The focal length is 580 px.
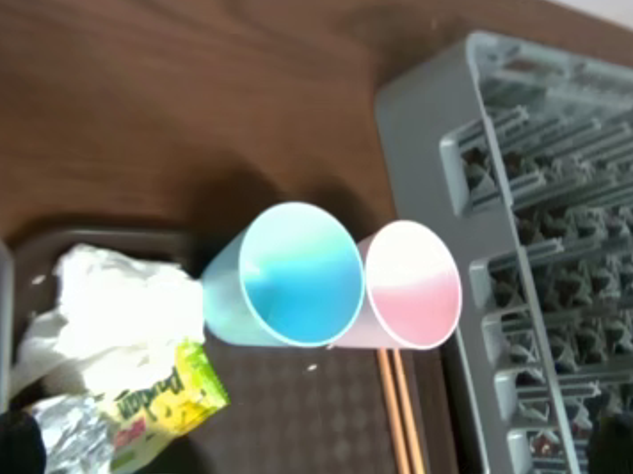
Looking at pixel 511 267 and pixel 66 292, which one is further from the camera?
pixel 511 267

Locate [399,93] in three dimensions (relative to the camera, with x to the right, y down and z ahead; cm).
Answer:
(6.7, -11.6, 46.5)

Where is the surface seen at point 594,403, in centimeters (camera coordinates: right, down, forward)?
(25.6, 15.4, 52.5)

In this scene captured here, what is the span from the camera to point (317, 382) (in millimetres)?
383

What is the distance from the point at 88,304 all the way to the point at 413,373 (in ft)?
0.790

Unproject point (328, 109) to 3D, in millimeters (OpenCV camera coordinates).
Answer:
(9, -101, 458)

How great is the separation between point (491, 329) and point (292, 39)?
0.877 feet

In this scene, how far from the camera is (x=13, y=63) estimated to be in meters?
0.332

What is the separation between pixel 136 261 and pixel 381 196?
216 millimetres

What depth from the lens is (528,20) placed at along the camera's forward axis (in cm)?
66.8

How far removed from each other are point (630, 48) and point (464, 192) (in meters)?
0.563

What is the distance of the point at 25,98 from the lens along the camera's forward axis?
330 millimetres

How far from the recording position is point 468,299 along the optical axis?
415mm

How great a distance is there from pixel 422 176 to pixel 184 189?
0.183m

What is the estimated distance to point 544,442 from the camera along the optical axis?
37.6 cm

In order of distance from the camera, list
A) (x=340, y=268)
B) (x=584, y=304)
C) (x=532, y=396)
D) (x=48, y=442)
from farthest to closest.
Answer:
(x=584, y=304) → (x=532, y=396) → (x=340, y=268) → (x=48, y=442)

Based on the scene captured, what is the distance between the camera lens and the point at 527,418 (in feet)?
1.267

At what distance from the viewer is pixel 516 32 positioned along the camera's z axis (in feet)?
2.121

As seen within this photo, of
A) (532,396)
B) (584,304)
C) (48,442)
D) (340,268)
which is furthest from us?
(584,304)

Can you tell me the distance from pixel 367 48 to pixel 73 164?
0.906 feet

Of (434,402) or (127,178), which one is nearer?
(127,178)

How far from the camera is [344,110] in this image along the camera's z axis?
0.468m

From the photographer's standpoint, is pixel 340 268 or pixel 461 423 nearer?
pixel 340 268
